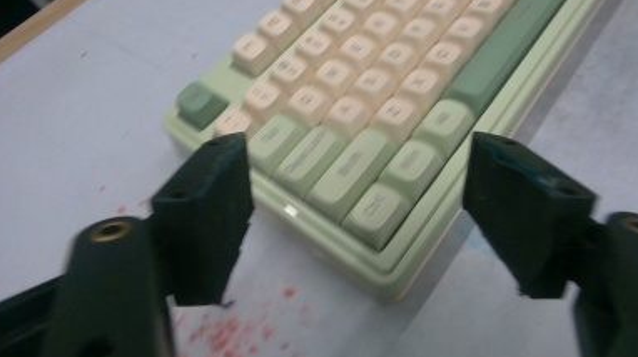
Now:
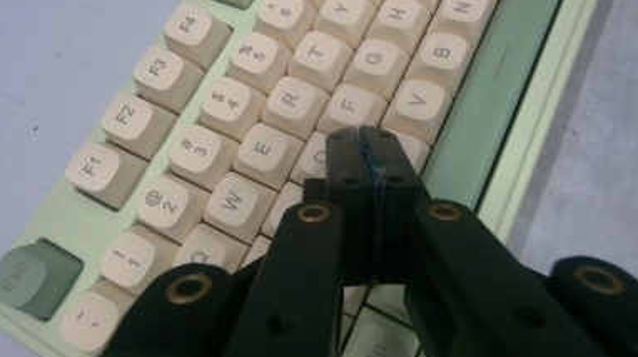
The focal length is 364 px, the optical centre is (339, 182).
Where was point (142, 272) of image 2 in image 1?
[269, 102]
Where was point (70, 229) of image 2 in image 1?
[224, 85]
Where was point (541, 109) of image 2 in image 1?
[550, 44]
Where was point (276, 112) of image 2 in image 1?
[369, 29]
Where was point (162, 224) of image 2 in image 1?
[288, 78]
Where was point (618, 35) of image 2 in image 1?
[623, 21]
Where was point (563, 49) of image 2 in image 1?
[572, 12]
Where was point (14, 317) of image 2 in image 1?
[182, 127]
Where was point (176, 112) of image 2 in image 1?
[303, 29]
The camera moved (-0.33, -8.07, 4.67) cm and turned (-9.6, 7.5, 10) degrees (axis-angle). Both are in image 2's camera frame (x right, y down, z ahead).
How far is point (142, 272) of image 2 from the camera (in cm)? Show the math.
Match in image 1: (269, 102)
Lens distortion: small
Corrected for the turn = (269, 102) rotated by (9.6, -7.5, -10) degrees = (193, 50)
Parallax in y = 50 - 272 = -222 px
Pixels from centre = 50 - 182 = -132 px
Depth = (focal length × move down - pixels from centre × move ahead) / parallax = (364 × (-8.07) - (-132) × 4.67) / (-222) = (-2937.48 - (-616.44)) / (-222) = -2321.04 / (-222) = 10.5 cm
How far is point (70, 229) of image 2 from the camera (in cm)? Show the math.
Match in image 1: (224, 85)
Lens distortion: small
Corrected for the turn = (224, 85) rotated by (9.6, -7.5, -10) degrees = (137, 38)
Parallax in y = 38 - 229 = -191 px
Pixels from centre = 38 - 182 = -144 px
Depth = (focal length × move down - pixels from centre × move ahead) / parallax = (364 × (-8.07) - (-144) × 4.67) / (-191) = (-2937.48 - (-672.48)) / (-191) = -2265 / (-191) = 11.9 cm
